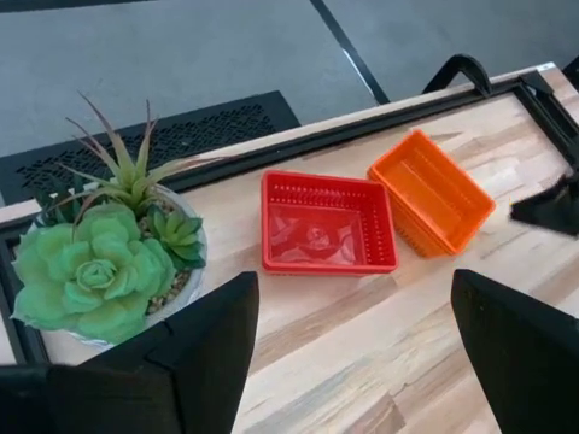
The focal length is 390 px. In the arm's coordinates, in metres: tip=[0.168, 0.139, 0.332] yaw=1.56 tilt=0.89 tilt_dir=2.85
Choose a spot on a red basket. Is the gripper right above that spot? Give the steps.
Red basket: at (328, 223)
Going straight down, the gripper lands at: (220, 390)
Error right in the image ≈ 0.112 m
Error up in the image ≈ 0.202 m
Image right, in the arm's axes = (cos(yaw), sin(yaw)) = (cos(1.56), sin(1.56)) = (0.011, 1.000)
Image up, in the arm's axes = (-sin(yaw), cos(yaw)) = (-1.000, 0.011)
Move = error right * image right + error up * image up = 0.112 * (0.011, 1.000) + 0.202 * (-1.000, 0.011) = (-0.201, 0.114) m
Target = tip + move = (0.168, 0.139) + (-0.201, 0.114) = (-0.033, 0.253) m
Distance to move = sqrt((-0.201)^2 + 0.114^2) = 0.231 m
Lined up (within 0.02 m)? 0.231 >= 0.02, so no
